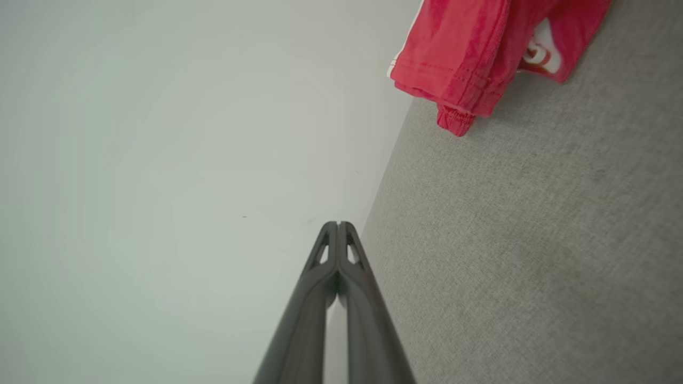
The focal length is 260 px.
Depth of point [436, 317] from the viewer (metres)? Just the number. 0.216
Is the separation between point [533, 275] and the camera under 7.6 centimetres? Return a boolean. false
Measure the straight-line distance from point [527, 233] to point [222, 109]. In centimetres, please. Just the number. 44.5
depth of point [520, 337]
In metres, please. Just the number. 0.140
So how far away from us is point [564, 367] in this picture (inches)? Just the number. 4.6
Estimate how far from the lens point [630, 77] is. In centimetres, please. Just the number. 11.7
